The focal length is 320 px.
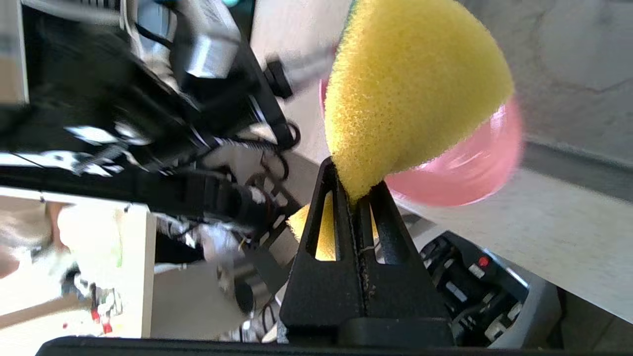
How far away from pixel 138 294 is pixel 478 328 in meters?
1.297

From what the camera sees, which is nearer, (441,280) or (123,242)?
(441,280)

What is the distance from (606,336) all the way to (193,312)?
1625 millimetres

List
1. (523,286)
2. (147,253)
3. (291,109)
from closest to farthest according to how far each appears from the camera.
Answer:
(291,109), (523,286), (147,253)

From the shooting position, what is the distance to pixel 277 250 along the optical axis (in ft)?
2.006

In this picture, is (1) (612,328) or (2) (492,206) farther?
(1) (612,328)

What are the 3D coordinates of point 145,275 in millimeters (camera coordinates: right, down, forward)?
(-701, 389, 1274)

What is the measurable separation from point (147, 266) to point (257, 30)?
1.080 meters

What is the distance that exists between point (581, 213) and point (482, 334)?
36.01 inches

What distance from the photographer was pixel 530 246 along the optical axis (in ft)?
1.093

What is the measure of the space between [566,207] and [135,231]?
141.2cm

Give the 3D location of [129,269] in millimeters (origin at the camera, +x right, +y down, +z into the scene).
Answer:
(-824, 395, 1371)

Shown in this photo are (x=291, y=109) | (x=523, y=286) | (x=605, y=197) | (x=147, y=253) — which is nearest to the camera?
(x=605, y=197)

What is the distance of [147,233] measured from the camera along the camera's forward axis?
1234 millimetres

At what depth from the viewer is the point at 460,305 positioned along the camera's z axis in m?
0.981

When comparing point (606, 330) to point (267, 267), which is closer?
point (267, 267)

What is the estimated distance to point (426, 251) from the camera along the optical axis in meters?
1.085

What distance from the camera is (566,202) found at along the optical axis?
1.022 feet

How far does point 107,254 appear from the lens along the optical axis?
1.417m

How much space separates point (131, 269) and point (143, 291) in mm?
141

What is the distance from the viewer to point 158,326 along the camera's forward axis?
1.399 meters

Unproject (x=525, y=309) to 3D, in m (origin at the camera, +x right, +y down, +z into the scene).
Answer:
(0.584, 0.371, 0.895)

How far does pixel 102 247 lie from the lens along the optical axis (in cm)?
141.5
